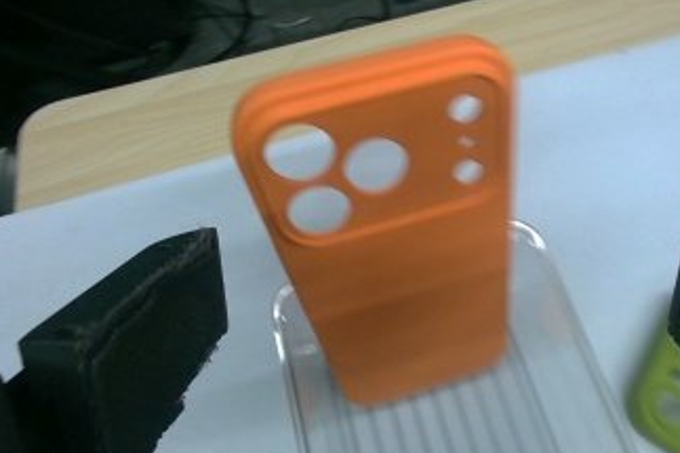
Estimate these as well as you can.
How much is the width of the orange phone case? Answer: Approximately 7.2 cm.
